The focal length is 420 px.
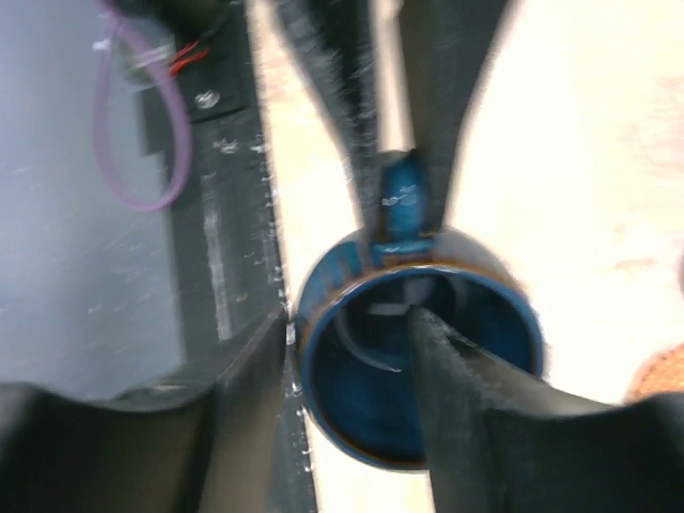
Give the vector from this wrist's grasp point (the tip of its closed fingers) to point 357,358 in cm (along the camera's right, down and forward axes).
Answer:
(0.4, 2.0, 1.9)

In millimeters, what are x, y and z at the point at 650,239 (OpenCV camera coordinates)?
(210, -16, 291)

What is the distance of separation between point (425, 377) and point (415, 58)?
8.3cm

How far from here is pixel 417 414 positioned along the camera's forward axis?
0.511 ft

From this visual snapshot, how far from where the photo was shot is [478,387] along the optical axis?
0.076 m

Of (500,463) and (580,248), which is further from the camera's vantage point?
(580,248)

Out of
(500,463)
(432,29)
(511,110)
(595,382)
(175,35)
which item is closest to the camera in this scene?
(500,463)

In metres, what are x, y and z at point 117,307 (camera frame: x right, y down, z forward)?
(-0.230, 0.044, 0.411)

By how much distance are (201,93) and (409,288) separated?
1.080 feet

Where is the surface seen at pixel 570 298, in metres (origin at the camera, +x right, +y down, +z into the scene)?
(0.160, 0.026, 0.305)

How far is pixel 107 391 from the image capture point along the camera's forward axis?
412 mm

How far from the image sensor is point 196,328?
38.6 cm

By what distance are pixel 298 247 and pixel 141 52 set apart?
0.835ft

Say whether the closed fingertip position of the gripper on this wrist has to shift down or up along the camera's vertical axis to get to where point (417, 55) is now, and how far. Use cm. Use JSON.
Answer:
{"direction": "up", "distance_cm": 6.6}

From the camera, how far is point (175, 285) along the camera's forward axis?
0.393 m

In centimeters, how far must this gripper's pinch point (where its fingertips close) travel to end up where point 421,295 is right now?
3.0

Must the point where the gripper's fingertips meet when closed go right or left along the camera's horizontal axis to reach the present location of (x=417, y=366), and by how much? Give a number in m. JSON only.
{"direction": "right", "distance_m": 0.023}

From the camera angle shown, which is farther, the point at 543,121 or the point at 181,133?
the point at 181,133

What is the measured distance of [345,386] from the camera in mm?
159

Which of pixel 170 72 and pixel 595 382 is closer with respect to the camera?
pixel 595 382

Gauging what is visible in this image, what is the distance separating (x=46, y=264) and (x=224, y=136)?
0.243 m

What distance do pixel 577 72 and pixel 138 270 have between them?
0.414 meters

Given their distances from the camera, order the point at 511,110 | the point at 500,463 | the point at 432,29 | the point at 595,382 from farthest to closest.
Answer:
the point at 511,110, the point at 595,382, the point at 432,29, the point at 500,463

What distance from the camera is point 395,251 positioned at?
123 millimetres

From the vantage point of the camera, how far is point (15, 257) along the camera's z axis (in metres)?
0.452

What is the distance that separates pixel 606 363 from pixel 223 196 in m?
0.338

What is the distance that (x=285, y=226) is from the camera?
37.1 cm
